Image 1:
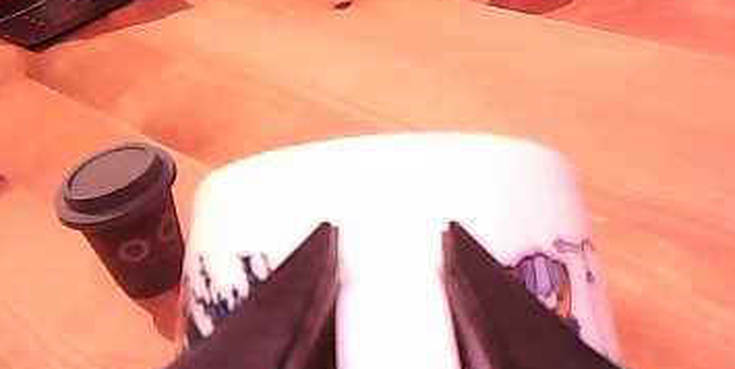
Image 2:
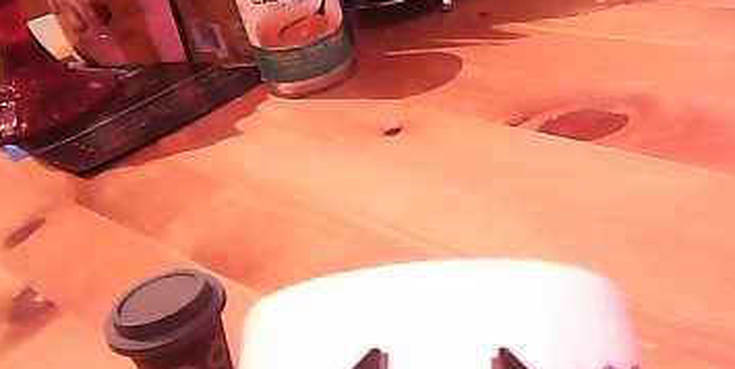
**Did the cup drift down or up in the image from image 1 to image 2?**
down

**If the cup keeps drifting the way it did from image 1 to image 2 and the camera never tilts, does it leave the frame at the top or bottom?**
bottom

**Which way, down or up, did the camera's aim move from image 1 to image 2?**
up

